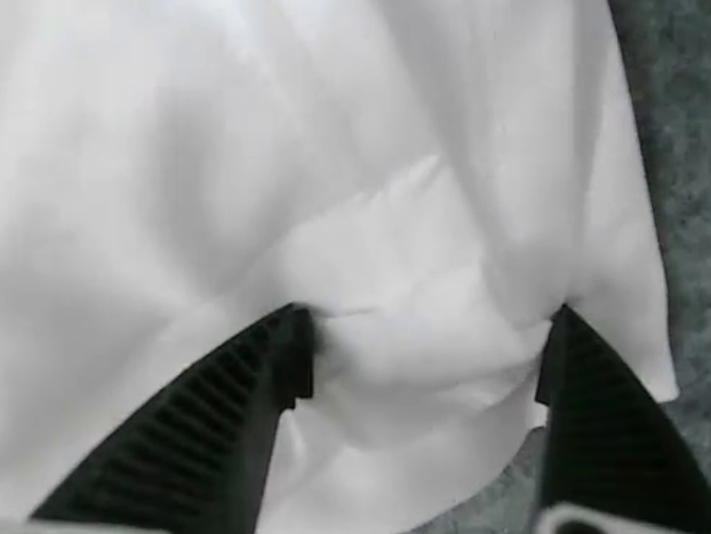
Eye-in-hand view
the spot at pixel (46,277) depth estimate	0.13 meters.
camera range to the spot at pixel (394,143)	0.11 meters.
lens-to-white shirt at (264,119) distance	0.11 meters.
